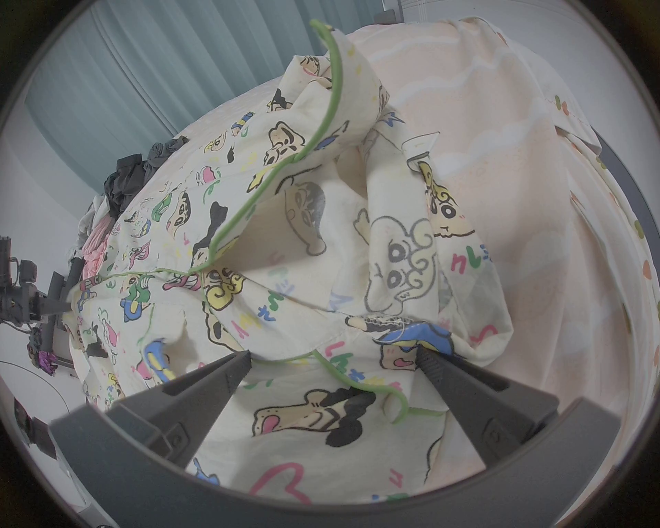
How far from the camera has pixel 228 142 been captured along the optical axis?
0.173 m

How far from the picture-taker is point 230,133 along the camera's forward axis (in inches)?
7.07

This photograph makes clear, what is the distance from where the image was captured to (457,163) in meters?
0.077

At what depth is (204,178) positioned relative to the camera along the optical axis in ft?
0.518

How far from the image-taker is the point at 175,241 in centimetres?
13.2

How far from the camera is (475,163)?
0.072 m
